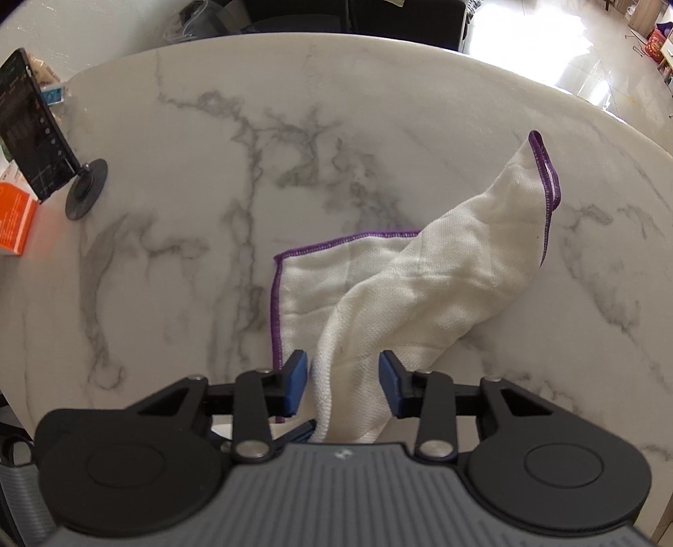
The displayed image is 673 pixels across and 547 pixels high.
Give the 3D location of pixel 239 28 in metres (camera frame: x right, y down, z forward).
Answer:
(-0.374, -0.878, 0.775)

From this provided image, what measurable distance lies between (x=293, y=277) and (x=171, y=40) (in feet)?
2.77

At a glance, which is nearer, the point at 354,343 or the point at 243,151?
the point at 354,343

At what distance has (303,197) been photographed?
0.759 ft

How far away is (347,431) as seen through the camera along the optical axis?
15.2 cm

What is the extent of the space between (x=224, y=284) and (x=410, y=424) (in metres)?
0.16

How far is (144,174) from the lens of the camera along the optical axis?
0.26m

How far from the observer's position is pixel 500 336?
0.629 ft

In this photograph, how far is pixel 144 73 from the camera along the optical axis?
320 mm

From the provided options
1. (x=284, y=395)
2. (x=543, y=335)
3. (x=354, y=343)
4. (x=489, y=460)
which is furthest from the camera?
(x=543, y=335)

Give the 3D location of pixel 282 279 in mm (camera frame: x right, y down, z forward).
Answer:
(-44, -2, 210)

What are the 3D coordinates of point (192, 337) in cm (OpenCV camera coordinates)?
(-11.6, 4.2, 21.2)

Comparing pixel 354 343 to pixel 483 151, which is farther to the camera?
pixel 483 151

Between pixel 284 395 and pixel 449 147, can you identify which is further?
pixel 449 147

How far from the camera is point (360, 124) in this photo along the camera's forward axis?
244mm

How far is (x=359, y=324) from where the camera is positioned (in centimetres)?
16.3

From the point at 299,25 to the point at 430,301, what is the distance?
3.413ft

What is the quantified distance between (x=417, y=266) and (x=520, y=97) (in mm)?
231

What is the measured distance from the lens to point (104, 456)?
0.134ft

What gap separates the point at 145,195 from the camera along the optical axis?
252 millimetres

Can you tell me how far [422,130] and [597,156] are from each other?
18.5 cm

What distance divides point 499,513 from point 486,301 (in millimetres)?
161

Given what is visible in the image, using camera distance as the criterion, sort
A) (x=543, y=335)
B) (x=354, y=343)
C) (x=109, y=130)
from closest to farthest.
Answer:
(x=354, y=343) → (x=543, y=335) → (x=109, y=130)
